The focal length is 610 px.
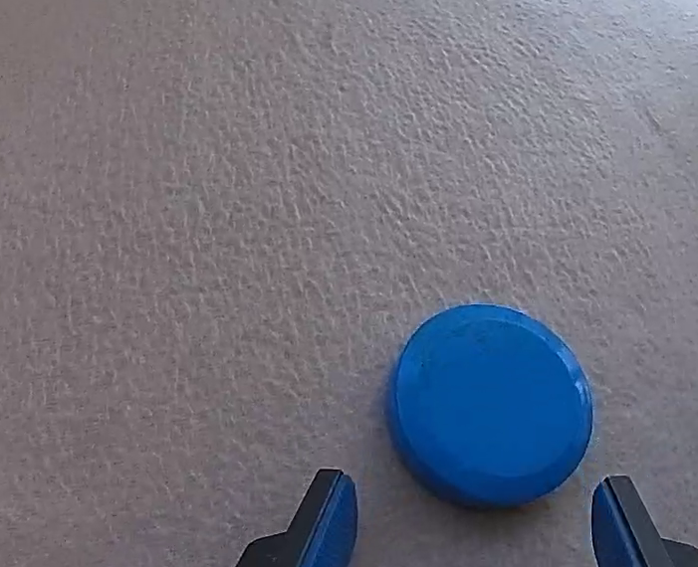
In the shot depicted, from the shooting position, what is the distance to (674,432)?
0.15 m

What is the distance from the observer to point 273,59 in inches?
7.83

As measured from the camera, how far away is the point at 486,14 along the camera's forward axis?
235 millimetres

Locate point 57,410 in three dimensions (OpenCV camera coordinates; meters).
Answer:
(-0.070, 0.028, 0.131)

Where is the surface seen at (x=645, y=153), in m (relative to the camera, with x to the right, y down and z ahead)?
(0.111, -0.052, 0.211)

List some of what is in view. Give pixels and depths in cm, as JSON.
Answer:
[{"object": "round blue disc", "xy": [489, 401], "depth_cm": 13.5}, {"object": "pink felt table cover", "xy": [72, 164], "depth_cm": 16.5}]

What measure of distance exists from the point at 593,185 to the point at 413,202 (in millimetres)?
67

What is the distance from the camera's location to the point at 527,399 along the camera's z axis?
0.14 meters

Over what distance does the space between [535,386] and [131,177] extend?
0.12 meters

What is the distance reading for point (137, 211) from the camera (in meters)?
0.16

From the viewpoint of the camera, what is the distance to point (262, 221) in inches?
6.52

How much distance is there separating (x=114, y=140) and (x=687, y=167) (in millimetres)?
206

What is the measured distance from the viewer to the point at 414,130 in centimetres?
19.3

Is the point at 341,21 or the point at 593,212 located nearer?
the point at 593,212

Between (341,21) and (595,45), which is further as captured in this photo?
(595,45)

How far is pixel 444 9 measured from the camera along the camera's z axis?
232 mm

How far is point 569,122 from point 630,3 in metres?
0.12

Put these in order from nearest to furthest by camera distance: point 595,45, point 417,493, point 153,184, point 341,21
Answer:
point 417,493 < point 153,184 < point 341,21 < point 595,45
